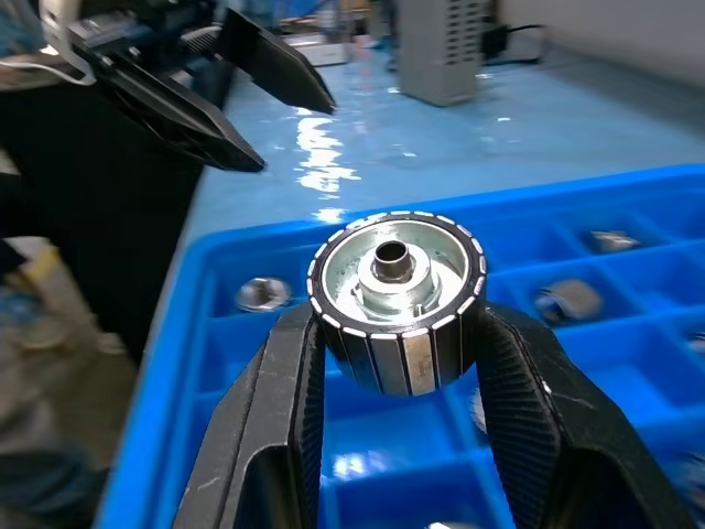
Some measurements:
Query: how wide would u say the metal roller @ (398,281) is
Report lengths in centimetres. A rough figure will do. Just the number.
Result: 3
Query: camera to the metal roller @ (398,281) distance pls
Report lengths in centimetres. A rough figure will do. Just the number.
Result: 9
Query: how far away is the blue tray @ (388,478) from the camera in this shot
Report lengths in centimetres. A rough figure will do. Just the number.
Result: 15
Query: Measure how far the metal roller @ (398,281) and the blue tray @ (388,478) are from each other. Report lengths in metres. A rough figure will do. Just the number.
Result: 0.10
